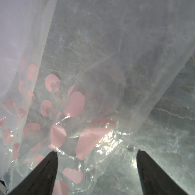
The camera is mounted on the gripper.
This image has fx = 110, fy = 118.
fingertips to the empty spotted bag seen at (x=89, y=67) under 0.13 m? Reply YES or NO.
YES
